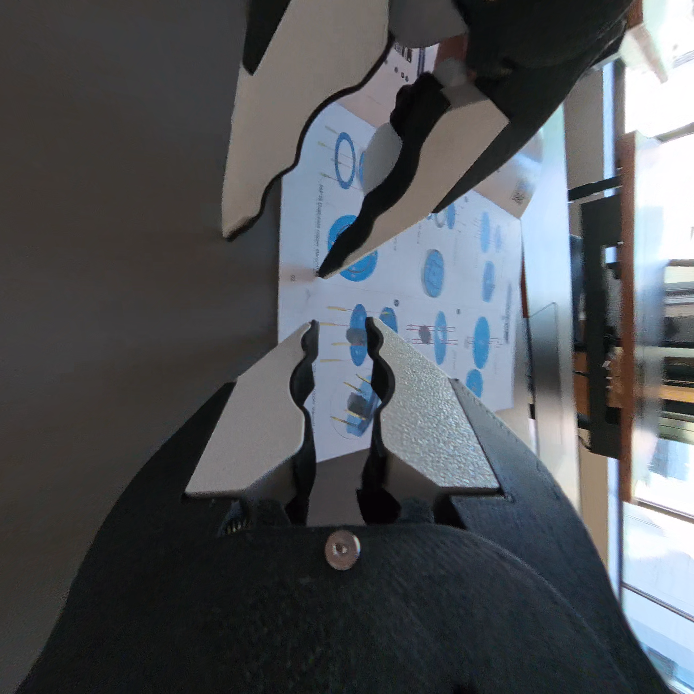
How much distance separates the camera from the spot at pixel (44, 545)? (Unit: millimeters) 101
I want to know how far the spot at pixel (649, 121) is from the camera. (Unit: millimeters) 2225
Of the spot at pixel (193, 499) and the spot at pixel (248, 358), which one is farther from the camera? spot at pixel (248, 358)
